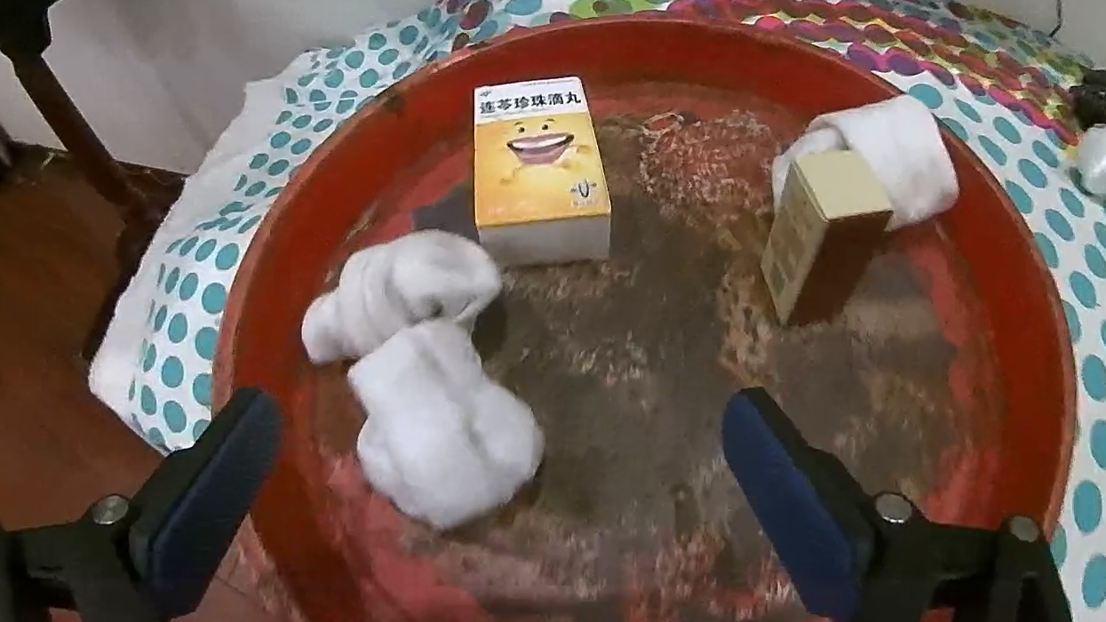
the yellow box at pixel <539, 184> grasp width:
2.0 in.
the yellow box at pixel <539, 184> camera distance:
8.2 in.
